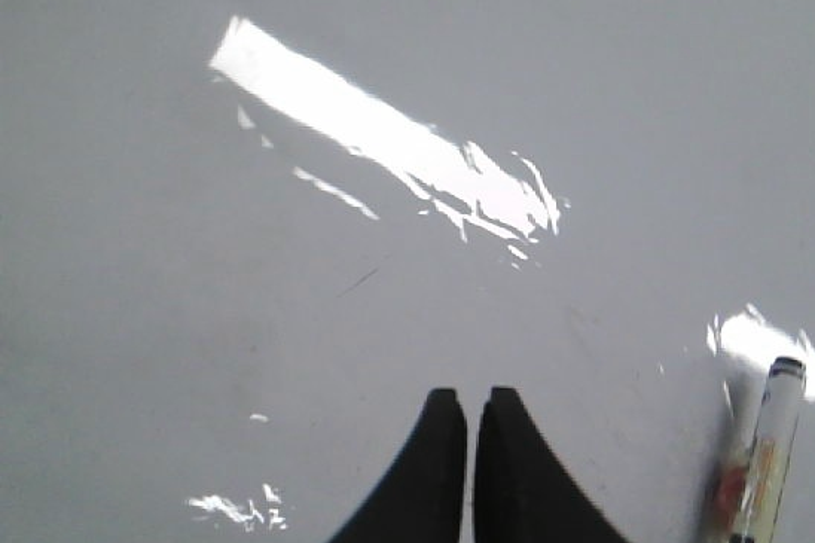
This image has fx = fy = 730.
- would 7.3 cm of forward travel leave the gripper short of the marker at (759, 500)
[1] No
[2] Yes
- [2] Yes
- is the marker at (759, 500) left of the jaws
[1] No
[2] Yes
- [1] No
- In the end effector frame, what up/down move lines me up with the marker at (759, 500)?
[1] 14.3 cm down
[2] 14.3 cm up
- [1] 14.3 cm down
